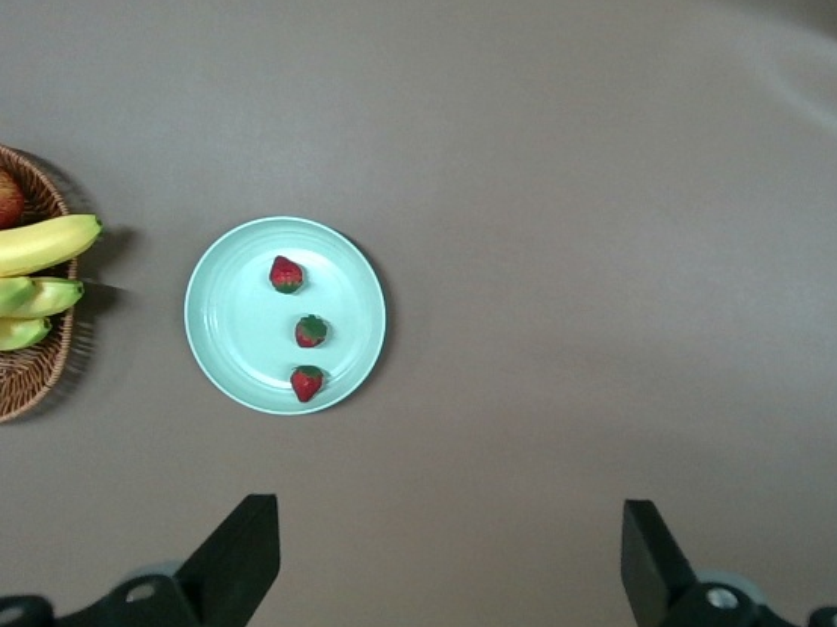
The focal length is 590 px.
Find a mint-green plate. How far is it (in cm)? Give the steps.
Pixel: (239, 324)
Opposite edges: (213, 244), (356, 387)
Span in pixels = sqrt((356 - 213)^2 + (387 - 244)^2) = 202 px
True span ≈ 19.9 cm
Distance from the camera = focal length * true span / span in pixels = 590 * 19.9 / 202 = 58.1 cm
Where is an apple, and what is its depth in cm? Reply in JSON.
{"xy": [11, 198], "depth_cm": 54.0}
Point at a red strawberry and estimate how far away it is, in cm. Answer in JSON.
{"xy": [307, 379], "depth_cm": 58.2}
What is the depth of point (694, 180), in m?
0.61
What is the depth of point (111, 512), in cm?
61.8
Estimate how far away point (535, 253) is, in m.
0.61
